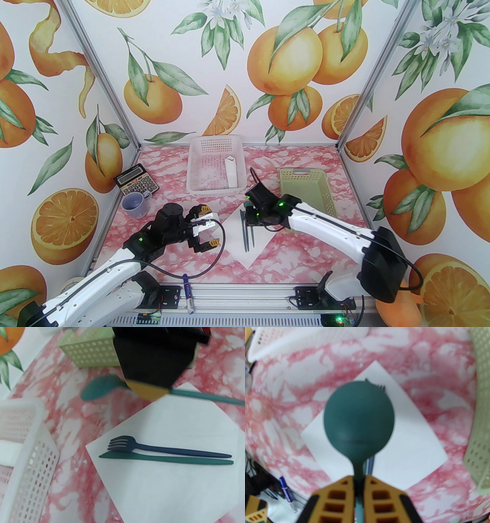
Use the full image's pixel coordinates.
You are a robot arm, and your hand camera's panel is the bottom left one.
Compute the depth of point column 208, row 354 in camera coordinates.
about 354 millimeters

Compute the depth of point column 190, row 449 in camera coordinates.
about 265 millimeters

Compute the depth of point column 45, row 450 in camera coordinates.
about 284 millimeters

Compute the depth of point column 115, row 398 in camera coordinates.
about 369 millimeters

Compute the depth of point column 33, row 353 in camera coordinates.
about 653 millimeters

